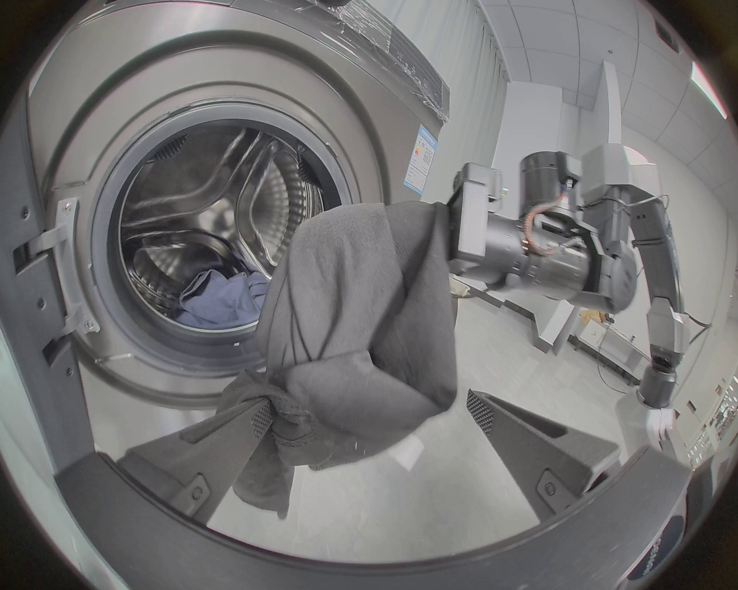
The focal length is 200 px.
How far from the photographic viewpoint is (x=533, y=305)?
1971mm

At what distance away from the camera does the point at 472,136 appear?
51.90 inches

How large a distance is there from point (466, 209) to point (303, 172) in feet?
0.778

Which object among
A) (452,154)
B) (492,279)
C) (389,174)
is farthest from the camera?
(452,154)

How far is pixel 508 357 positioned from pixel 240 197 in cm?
153.5

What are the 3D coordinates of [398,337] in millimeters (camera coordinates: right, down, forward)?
(17, 26, 117)

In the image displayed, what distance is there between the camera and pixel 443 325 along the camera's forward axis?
10.3 centimetres

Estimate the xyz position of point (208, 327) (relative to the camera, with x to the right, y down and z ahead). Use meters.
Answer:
(-0.261, 0.054, 0.270)

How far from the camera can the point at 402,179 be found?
0.962 feet

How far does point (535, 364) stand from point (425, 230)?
1568 millimetres

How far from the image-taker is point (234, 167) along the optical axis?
0.331m

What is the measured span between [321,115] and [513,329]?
2.066 meters

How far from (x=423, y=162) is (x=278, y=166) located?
1.135ft

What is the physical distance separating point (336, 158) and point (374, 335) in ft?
0.692

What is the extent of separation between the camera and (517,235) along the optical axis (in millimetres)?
118

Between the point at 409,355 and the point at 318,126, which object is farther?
the point at 318,126

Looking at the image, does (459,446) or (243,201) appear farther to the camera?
(459,446)

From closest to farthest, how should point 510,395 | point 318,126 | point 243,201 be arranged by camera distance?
1. point 318,126
2. point 243,201
3. point 510,395

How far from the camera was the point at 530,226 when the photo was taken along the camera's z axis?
11.4 cm

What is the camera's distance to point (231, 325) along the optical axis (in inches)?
11.63

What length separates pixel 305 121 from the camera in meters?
0.166

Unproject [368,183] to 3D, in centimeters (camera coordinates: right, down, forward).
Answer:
(0.0, -15.9, 26.5)

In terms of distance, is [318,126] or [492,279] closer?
[492,279]
